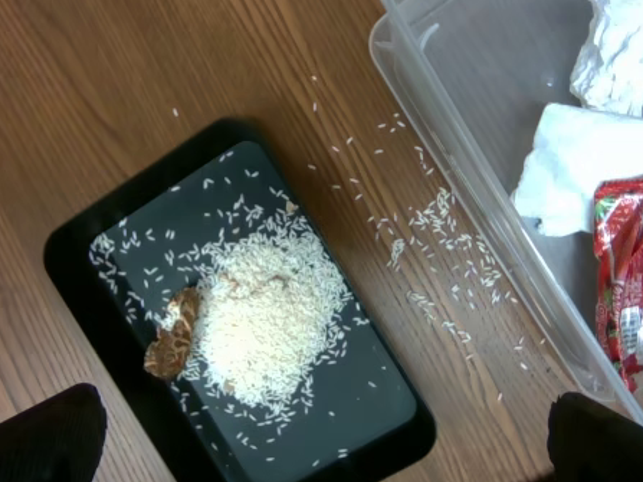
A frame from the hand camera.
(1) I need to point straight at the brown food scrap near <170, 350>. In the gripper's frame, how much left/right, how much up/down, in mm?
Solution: left 119; down 150
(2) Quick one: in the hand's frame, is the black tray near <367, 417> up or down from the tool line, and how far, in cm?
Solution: down 20.5
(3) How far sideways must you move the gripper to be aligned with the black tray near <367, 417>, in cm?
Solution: right 2.9
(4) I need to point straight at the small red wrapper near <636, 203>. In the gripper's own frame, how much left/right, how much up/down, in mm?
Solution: right 195; down 33
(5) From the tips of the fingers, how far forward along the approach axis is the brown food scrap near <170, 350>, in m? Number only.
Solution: 0.207
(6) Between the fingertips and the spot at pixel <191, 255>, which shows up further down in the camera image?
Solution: the fingertips
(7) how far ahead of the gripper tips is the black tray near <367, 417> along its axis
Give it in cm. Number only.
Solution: 19.5
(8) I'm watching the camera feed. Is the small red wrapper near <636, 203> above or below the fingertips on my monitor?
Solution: above
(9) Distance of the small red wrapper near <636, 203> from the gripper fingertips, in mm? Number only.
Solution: 287
